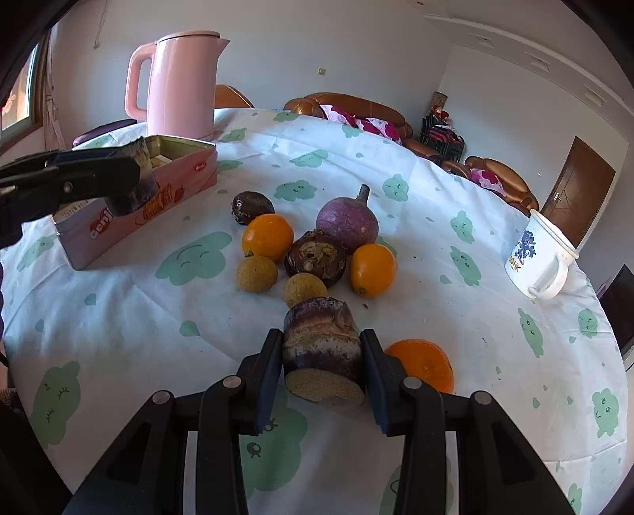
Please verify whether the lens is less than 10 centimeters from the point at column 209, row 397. Yes
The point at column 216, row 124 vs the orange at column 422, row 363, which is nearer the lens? The orange at column 422, row 363
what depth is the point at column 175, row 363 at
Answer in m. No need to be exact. 0.11 meters
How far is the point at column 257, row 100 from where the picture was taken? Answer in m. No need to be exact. 2.04 meters
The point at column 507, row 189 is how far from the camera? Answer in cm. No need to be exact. 249 centimeters
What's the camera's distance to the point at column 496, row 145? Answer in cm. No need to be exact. 275 centimeters
